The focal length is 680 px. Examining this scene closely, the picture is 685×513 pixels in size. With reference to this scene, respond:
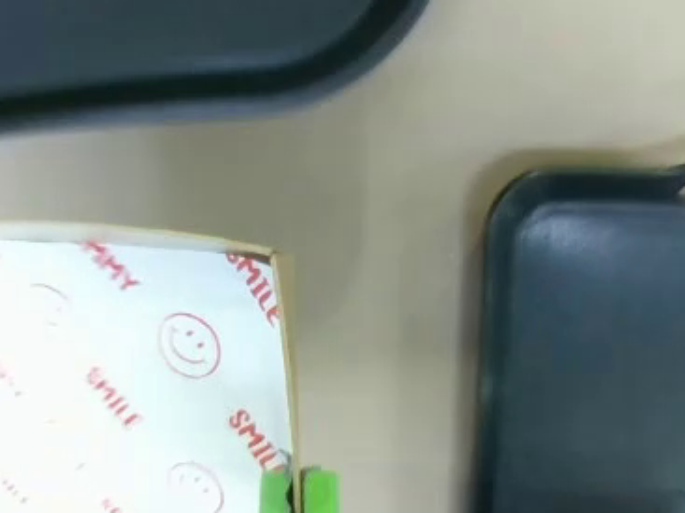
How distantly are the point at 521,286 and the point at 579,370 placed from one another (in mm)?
57

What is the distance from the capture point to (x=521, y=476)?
35.1 cm

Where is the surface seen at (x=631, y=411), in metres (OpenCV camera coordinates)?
(0.159, 0.080, 0.339)

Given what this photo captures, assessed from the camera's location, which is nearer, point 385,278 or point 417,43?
point 417,43

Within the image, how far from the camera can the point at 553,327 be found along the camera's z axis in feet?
1.079

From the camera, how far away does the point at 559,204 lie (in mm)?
312

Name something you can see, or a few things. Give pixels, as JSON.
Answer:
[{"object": "box", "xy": [99, 407]}]

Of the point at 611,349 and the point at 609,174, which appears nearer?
the point at 609,174

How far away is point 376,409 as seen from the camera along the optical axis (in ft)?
1.151

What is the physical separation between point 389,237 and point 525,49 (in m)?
0.112

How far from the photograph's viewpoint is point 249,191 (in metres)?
0.323

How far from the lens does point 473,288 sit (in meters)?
0.331

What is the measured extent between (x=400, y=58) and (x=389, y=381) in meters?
0.162

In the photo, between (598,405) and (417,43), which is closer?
(417,43)

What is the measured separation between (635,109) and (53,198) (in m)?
0.295

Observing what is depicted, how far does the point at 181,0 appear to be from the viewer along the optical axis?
29.7 cm

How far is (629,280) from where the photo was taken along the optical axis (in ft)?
1.055

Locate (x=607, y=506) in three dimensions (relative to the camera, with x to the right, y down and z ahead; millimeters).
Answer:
(157, 141, 355)
